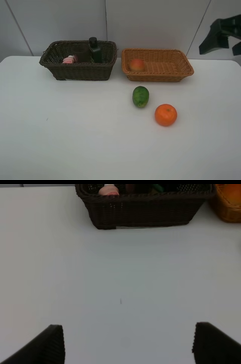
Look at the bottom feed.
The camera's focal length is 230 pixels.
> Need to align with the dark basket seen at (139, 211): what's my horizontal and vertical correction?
Right 3.7 centimeters and up 0.6 centimeters.
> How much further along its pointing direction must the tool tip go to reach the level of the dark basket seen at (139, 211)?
42.4 centimeters.
